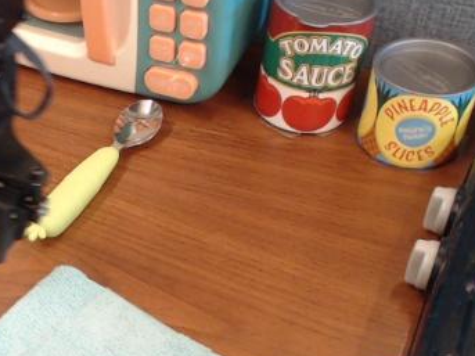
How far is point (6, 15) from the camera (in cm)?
34.8
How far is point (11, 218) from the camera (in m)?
0.40
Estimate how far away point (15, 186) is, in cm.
40.0
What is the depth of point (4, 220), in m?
0.40
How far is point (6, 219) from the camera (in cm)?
40.1
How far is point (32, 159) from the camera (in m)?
0.40
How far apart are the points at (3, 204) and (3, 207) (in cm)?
0.1
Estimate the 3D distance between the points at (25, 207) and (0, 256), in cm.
3.8
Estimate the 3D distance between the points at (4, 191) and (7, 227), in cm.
1.8
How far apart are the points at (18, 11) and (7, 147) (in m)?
0.07
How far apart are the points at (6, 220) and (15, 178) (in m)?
0.02
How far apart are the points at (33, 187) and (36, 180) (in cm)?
0.3
